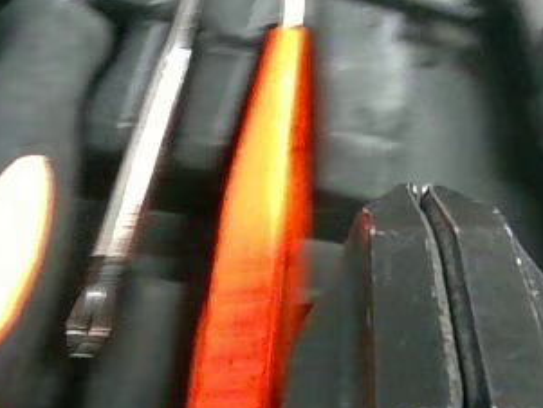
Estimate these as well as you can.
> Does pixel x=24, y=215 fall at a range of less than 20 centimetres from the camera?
Yes
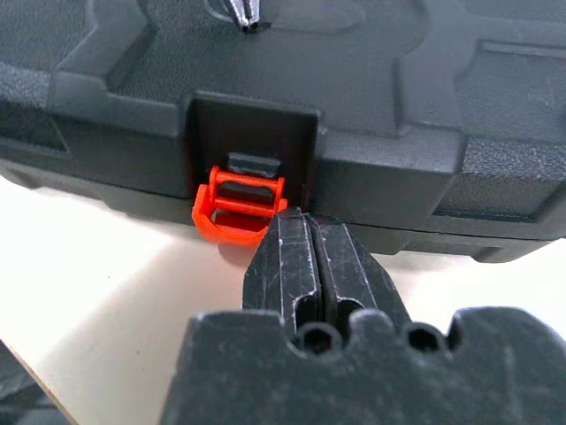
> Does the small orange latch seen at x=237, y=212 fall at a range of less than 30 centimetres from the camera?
Yes
